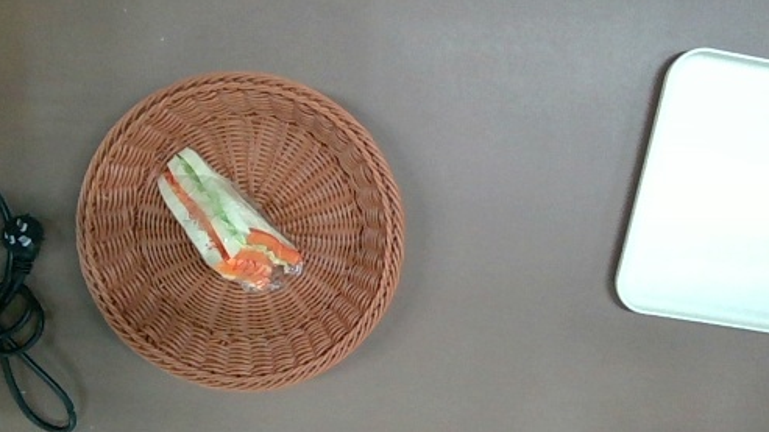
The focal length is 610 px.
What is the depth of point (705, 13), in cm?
58.4
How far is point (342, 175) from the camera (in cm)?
57.4
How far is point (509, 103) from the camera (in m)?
0.59
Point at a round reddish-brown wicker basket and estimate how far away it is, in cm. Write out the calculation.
Location: (290, 147)
Opposite edges: (78, 231), (403, 231)
Apparent span = 403 − 78 = 325 px
Physical span ≈ 28.9 cm
Distance from the camera = focal length × physical span / apparent span = 610 × 28.9 / 325 = 54.2 cm
